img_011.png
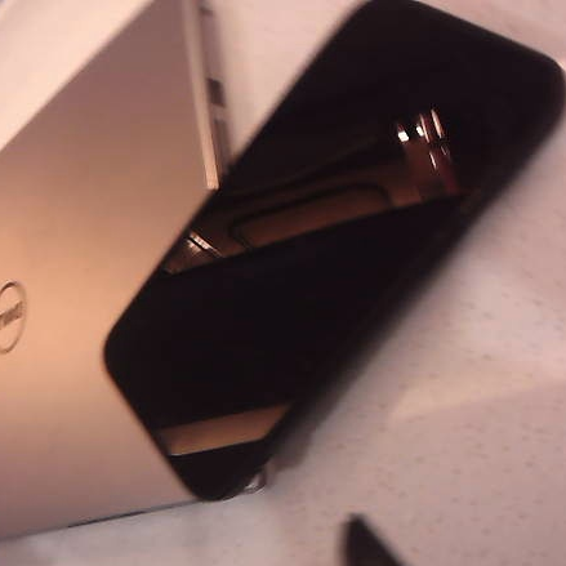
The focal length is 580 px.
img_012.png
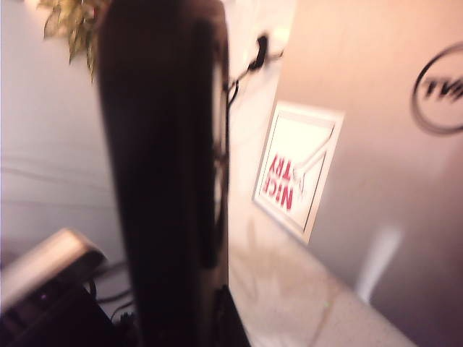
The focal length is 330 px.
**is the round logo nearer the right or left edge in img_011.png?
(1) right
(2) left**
2

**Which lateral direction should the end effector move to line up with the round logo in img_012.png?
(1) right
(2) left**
1

